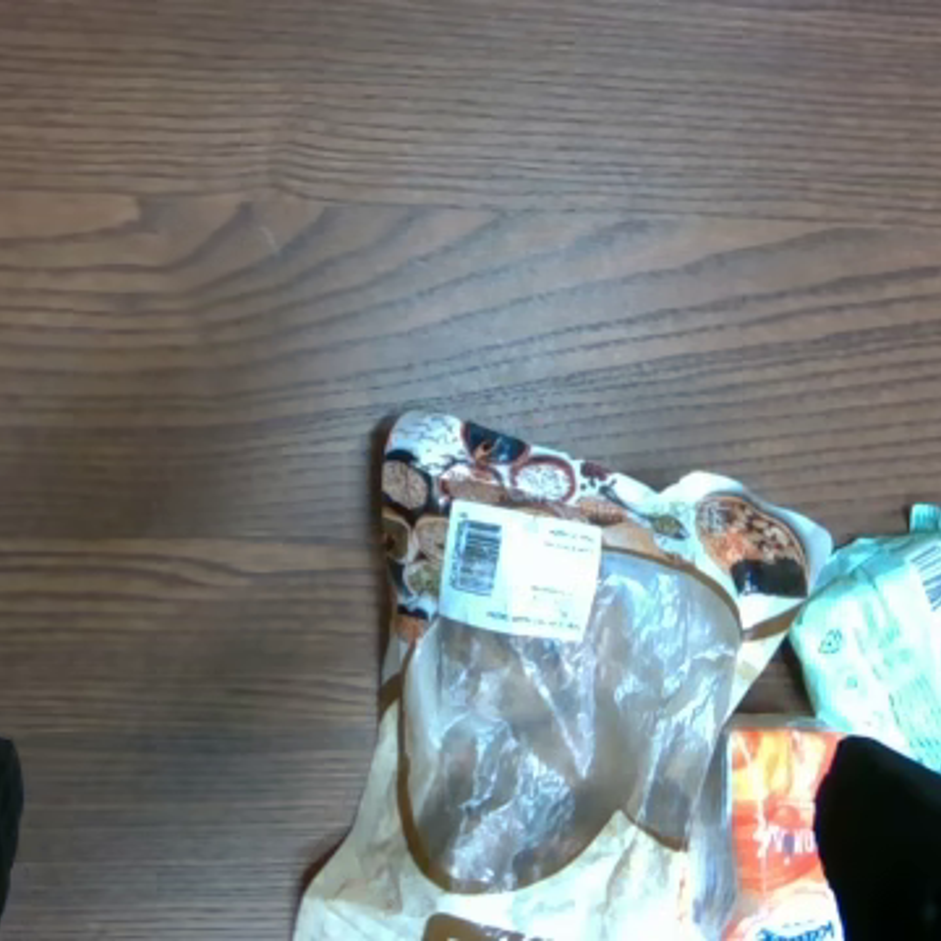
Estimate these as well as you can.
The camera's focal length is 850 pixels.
forward gap from the jaw tips along the tool axis to the snack bag at (916,670) - 0.18m.
sideways alignment to the white barcode label at (521,560) - 0.04m to the right.
lateral correction for the snack bag at (916,670) - Right.
the white barcode label at (521,560) approach depth from fingertips - 0.16m.
